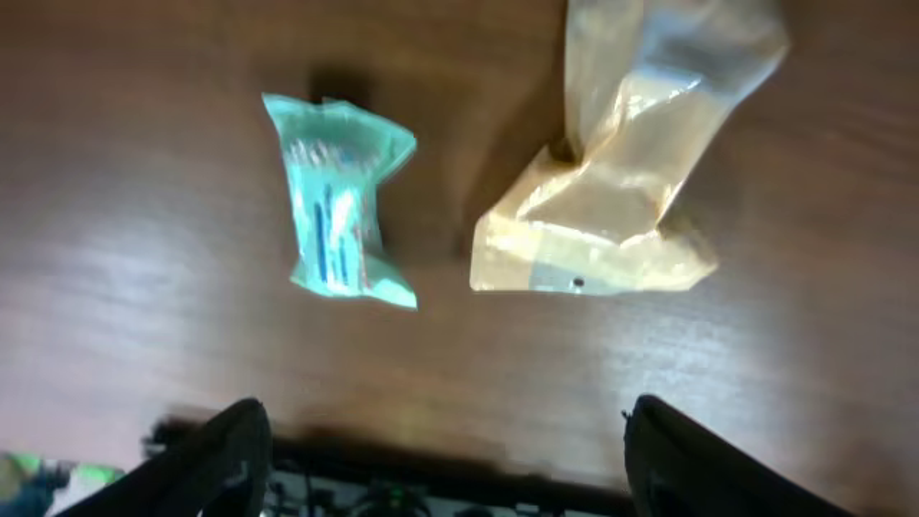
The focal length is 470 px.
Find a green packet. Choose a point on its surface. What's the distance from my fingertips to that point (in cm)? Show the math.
Where the fingertips would meet: pixel (455, 424), depth ≈ 9.5 cm
Green packet: pixel (346, 148), depth ≈ 24.3 cm
Forward = object depth - fingertip depth = 24.3 - 9.5 = 14.8 cm
Right of the fingertips ≈ -5.8 cm
Down from the fingertips ≈ -9.1 cm
Straight-line distance = sqrt(forward^2 + right^2 + down^2) = sqrt(14.8^2 + (-5.8)^2 + (-9.1)^2) = 18.3 cm
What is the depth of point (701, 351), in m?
0.344
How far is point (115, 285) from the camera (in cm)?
32.1
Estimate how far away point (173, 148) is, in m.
0.283
